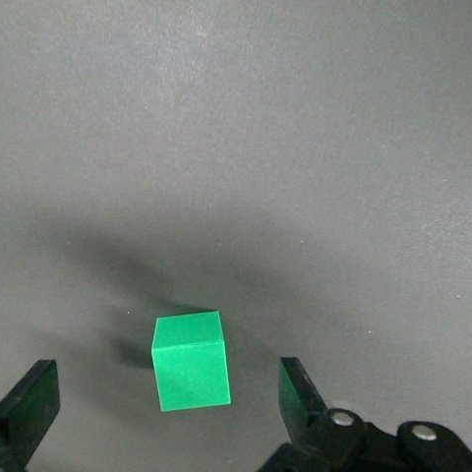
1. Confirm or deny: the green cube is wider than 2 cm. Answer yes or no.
yes
